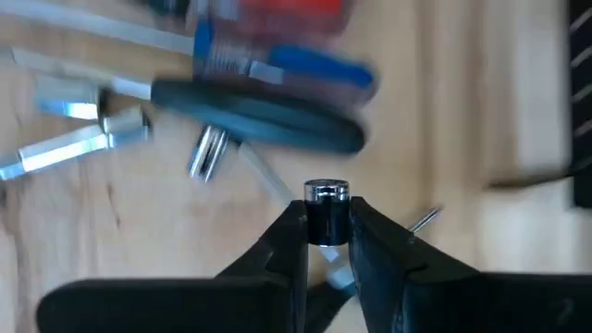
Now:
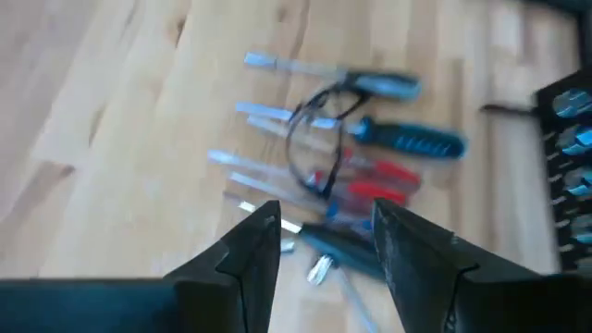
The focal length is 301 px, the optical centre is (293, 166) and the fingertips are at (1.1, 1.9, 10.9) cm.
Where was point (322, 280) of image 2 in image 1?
[213, 171]
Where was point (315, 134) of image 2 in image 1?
out of view
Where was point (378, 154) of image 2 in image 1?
out of view
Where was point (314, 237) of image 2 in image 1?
[184, 100]
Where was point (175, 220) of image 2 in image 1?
out of view
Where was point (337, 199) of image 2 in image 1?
[212, 21]
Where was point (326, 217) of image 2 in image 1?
[197, 60]
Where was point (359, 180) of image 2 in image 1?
out of view
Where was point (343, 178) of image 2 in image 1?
out of view
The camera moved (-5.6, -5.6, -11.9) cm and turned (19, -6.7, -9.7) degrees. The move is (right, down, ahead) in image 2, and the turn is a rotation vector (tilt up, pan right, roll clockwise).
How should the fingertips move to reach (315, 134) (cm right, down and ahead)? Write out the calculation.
Same point in image 1: out of view, so can't triangulate
Depth ~ 32.4 cm
Right of the camera = (x - centre x) * depth / focal length = (315 - 293) * 32.4 / 301 = 2.4 cm
Down from the camera = (y - centre y) * depth / focal length = (134 - 166) * 32.4 / 301 = -3.4 cm
Offset = (right, down, depth) - fingertips = (2.4, -3.4, 32.4) - (1.1, 1.9, 10.9) = (1.3, -5.3, 21.5) cm
Would the fingertips close on that exact spot? no
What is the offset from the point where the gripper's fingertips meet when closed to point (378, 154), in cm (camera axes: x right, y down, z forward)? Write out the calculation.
Same point in image 1: out of view, so can't triangulate
Depth ~ 32.8 cm
Right of the camera = (x - centre x) * depth / focal length = (378 - 293) * 32.8 / 301 = 9.3 cm
Down from the camera = (y - centre y) * depth / focal length = (154 - 166) * 32.8 / 301 = -1.3 cm
Offset = (right, down, depth) - fingertips = (9.3, -1.3, 32.8) - (1.1, 1.9, 10.9) = (8.2, -3.2, 21.9) cm
Would the fingertips close on that exact spot? no
